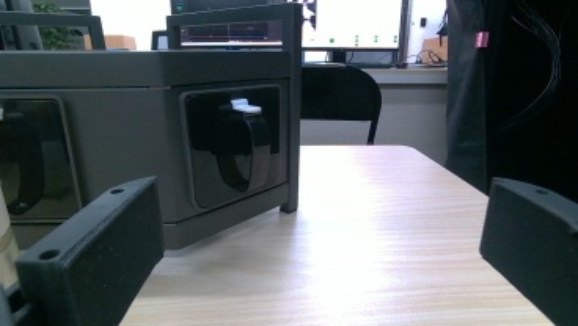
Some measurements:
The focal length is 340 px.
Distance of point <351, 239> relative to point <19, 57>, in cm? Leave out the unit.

28.3

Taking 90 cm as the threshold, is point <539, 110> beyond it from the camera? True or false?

true

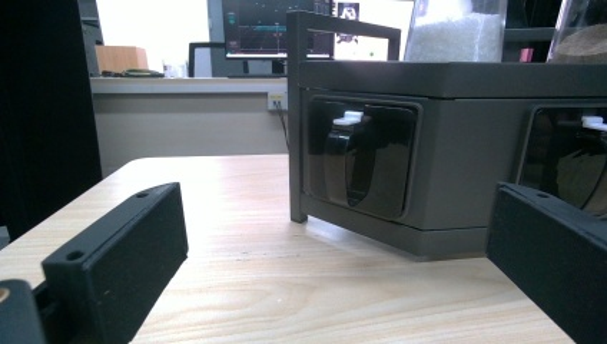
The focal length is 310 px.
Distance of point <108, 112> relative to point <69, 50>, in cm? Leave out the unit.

52.3

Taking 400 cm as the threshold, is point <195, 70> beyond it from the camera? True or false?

false

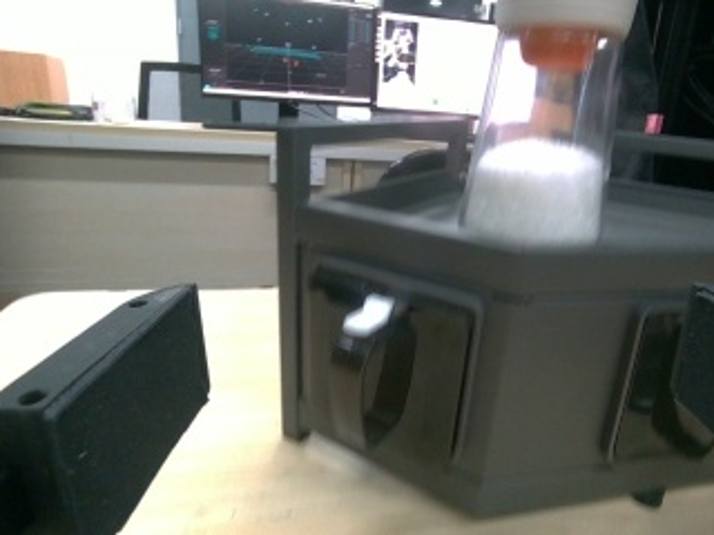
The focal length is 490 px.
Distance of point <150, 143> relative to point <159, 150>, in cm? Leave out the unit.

3.0

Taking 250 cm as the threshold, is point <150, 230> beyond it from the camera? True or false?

false

